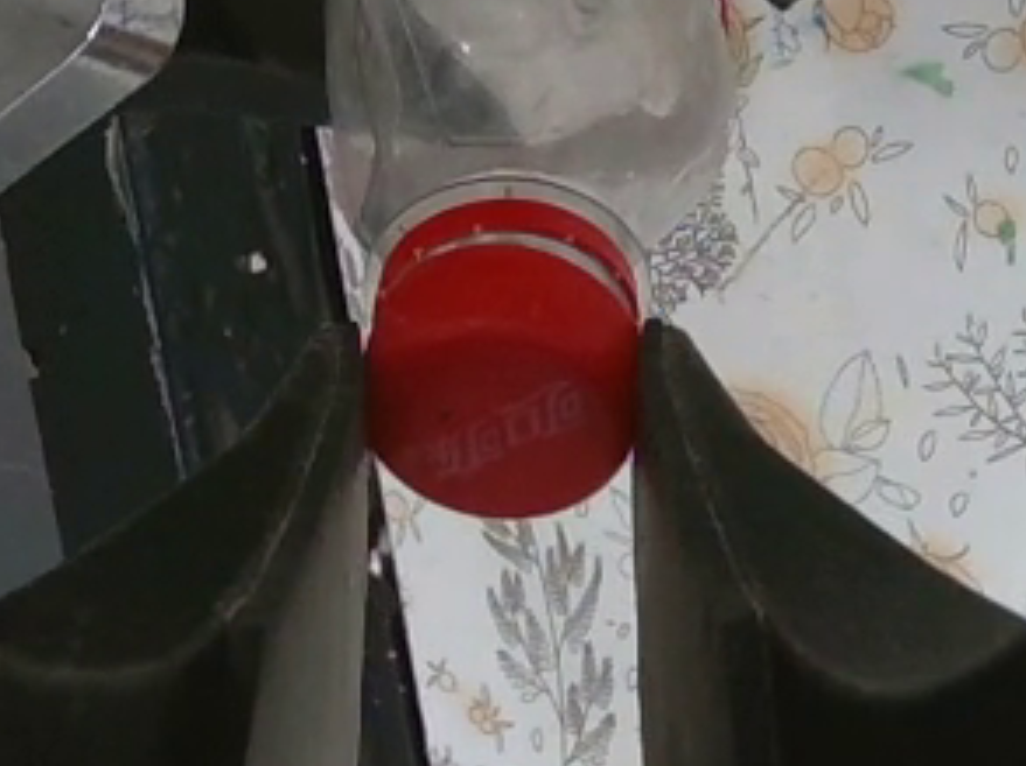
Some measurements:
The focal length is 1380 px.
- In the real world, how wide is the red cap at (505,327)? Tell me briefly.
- To fit around the red cap at (505,327), the fingers should spread 2.6 centimeters.
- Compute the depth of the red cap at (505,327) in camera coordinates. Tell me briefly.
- The depth of the red cap at (505,327) is 13.1 centimeters.
